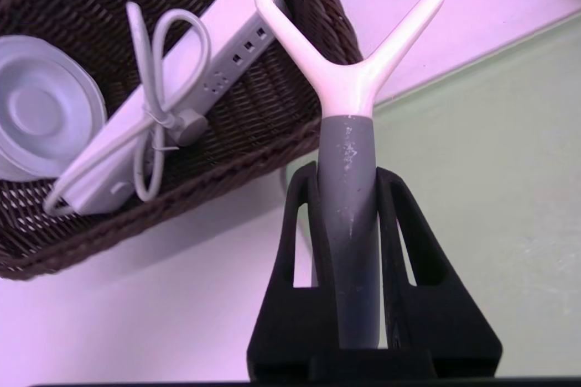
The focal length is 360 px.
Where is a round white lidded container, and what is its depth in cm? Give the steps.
Location: (29, 108)
Opposite edges: (37, 38), (37, 178)
Apparent size = 178 − 38 = 140 px
Actual size ≈ 10.3 cm
Depth = focal length × actual size / apparent size = 360 × 10.3 / 140 = 26.5 cm
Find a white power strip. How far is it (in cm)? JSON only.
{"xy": [188, 94], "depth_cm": 25.8}
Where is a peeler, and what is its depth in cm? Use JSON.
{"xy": [348, 155], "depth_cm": 11.8}
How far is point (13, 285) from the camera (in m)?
0.37
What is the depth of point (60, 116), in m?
0.28
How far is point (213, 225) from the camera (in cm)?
33.2
